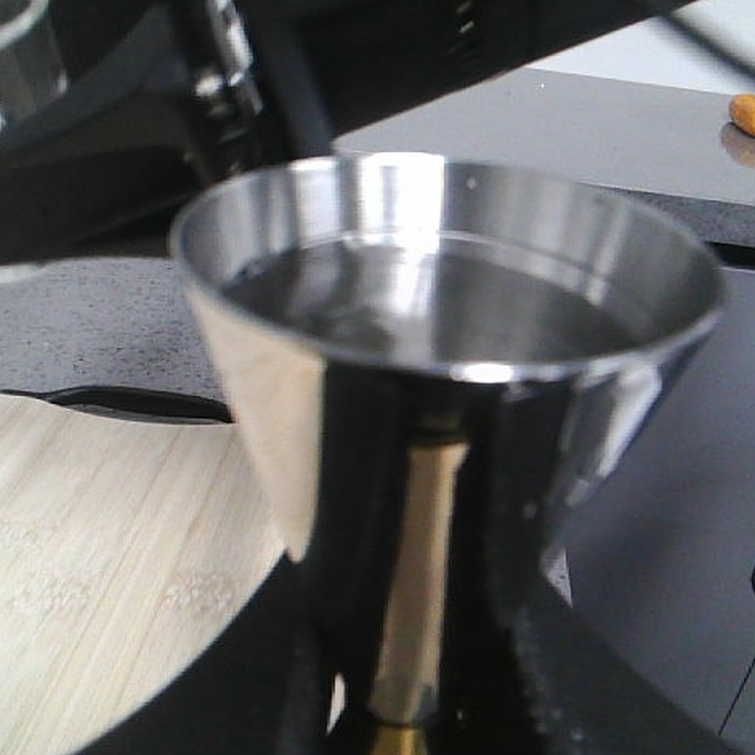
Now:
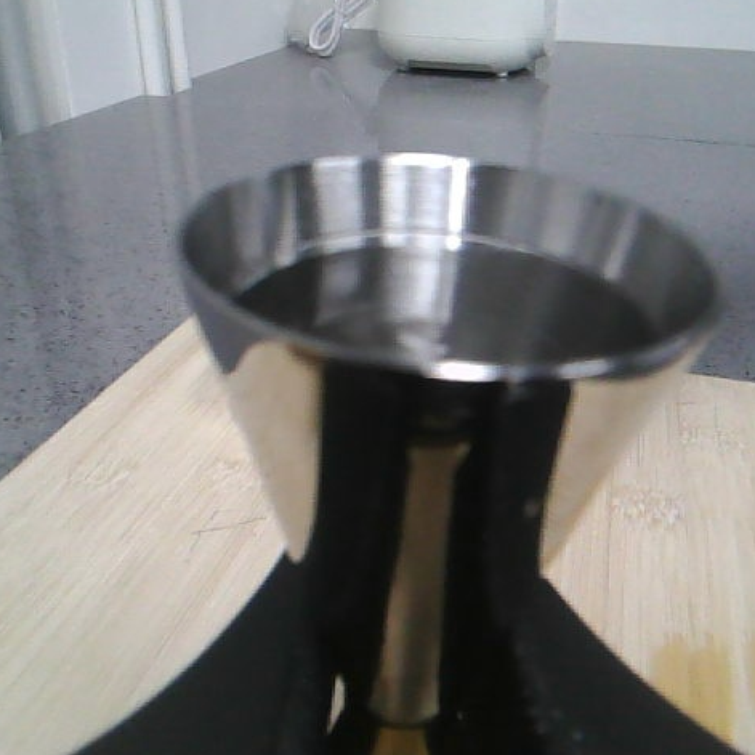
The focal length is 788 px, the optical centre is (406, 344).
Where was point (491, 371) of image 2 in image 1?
moved
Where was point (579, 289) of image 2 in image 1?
moved
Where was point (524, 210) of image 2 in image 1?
moved
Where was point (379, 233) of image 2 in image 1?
moved
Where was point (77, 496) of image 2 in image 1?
out of view
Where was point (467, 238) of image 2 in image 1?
moved
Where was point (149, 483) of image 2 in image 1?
out of view
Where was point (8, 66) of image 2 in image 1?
out of view
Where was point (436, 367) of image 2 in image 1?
moved
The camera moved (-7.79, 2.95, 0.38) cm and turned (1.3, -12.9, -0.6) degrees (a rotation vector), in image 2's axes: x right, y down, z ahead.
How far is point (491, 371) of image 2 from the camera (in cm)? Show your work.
Same point in image 1: it moved, so can't triangulate
Depth: about 5.8 cm
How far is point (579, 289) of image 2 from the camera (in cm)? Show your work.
Same point in image 1: it moved, so can't triangulate
Depth: about 11.0 cm
